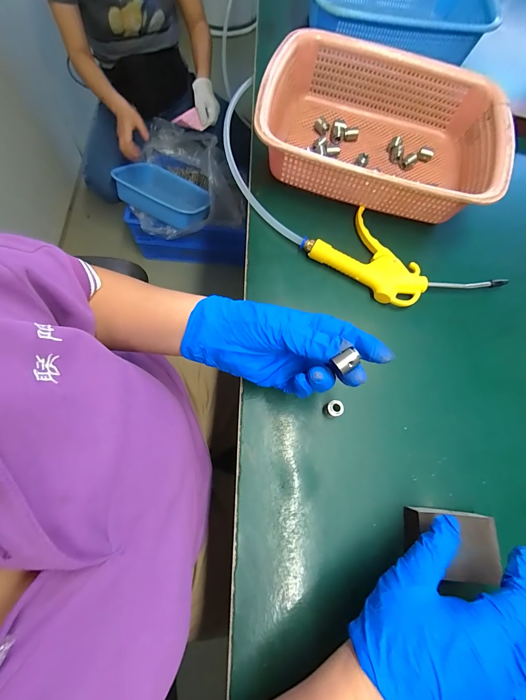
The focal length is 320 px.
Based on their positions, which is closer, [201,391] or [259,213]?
[259,213]

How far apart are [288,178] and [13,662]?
1.484 ft

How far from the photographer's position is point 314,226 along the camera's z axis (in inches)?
16.25

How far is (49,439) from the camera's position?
0.18m

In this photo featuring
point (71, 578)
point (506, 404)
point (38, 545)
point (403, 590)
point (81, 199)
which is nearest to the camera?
point (38, 545)

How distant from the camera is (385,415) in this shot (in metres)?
0.33

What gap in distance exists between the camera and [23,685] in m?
0.15

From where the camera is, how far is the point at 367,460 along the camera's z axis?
0.31 metres

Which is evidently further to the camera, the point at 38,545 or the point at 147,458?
the point at 147,458

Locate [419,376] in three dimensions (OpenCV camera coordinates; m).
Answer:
(0.172, 0.029, 0.350)

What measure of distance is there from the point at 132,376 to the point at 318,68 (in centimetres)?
47.1

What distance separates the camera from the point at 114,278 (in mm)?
308

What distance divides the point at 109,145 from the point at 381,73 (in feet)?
3.03

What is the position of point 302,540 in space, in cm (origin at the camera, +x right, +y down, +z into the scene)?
(3.4, 16.8, 28.4)

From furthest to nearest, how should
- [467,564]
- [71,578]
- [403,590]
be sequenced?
1. [467,564]
2. [403,590]
3. [71,578]

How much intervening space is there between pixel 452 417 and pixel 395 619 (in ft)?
0.66

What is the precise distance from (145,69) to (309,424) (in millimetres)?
1288

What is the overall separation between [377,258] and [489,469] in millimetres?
248

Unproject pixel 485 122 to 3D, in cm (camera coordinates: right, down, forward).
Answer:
(28.2, -28.9, 39.7)

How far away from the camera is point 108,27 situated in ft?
2.86

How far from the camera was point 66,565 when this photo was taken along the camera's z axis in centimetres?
16.1

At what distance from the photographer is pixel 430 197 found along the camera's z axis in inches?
13.74

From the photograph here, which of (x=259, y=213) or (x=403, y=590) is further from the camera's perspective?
(x=259, y=213)
